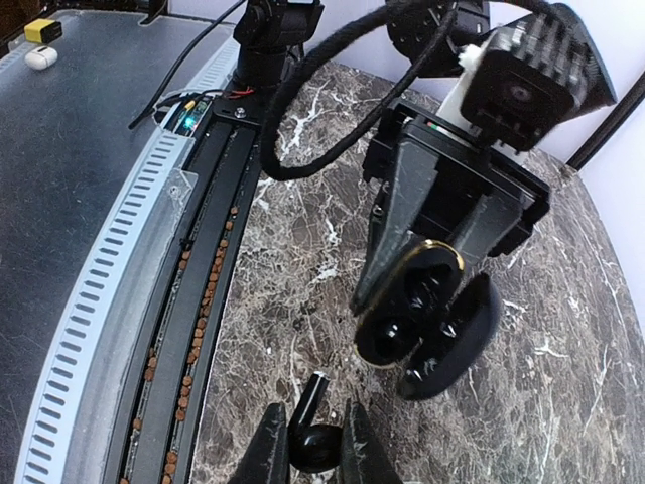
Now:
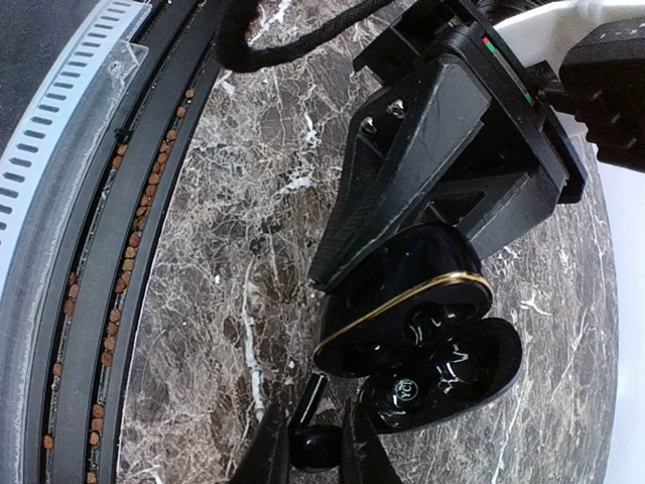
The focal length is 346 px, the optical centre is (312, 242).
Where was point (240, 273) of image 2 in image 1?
[287, 345]
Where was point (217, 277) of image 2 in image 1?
[269, 349]
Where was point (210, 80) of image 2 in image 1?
[248, 198]
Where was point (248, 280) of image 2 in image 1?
[293, 350]
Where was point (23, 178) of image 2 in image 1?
[107, 274]
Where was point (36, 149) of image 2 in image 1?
[117, 253]
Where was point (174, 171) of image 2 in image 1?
[229, 271]
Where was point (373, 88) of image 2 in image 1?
[378, 189]
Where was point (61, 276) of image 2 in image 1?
[143, 349]
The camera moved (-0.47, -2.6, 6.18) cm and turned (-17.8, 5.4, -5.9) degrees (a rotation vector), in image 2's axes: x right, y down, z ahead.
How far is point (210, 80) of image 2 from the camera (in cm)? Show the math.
Same point in image 1: (248, 198)
Lens distortion: too large to triangulate
Depth by eye ≈ 23.6 cm
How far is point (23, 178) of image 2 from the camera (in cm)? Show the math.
Same point in image 1: (107, 274)
Lens distortion: too large to triangulate
Depth by eye ≈ 16.4 cm
